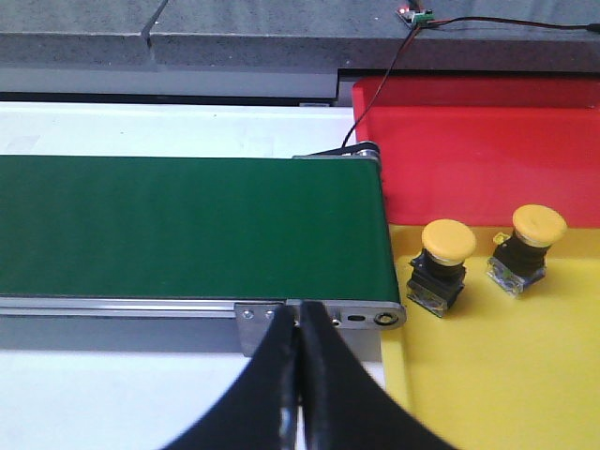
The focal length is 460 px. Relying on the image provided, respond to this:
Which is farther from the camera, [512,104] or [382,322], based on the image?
[512,104]

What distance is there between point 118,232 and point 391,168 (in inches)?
11.61

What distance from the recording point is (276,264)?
1.082 feet

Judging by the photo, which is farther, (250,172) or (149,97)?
(149,97)

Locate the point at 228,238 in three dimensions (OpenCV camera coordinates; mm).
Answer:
(-52, 18, 347)

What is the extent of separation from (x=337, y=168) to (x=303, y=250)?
0.316ft

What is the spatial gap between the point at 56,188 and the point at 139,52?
231 millimetres

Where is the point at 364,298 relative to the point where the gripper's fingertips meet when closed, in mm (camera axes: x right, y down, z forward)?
(42, 25, 193)

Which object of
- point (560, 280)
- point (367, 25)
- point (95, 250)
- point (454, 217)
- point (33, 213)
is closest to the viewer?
point (95, 250)

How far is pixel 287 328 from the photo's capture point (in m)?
0.097

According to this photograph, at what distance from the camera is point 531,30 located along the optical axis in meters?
0.529

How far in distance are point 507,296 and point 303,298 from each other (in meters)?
0.192

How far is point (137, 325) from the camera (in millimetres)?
376

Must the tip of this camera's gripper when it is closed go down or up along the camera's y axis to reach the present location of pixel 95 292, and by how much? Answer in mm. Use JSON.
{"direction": "down", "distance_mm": 21}

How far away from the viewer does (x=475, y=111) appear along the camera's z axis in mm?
585

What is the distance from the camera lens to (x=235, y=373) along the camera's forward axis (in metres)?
0.347

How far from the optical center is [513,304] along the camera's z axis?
386 mm

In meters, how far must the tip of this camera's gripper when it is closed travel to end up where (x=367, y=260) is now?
0.221

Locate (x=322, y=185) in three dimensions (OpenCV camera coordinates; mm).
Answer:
(21, -24, 387)

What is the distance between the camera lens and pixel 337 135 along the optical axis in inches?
22.09

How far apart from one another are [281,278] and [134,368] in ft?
0.448

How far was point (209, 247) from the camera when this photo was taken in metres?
0.341

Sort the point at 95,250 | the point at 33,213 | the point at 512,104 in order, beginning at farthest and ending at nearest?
the point at 512,104, the point at 33,213, the point at 95,250

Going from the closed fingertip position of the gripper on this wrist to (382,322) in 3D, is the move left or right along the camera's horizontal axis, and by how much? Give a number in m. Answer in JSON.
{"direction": "right", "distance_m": 0.056}

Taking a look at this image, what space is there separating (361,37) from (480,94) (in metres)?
0.171

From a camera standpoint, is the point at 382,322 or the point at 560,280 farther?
the point at 560,280

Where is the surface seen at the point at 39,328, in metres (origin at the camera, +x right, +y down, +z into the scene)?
(-0.208, 0.093, 0.377)
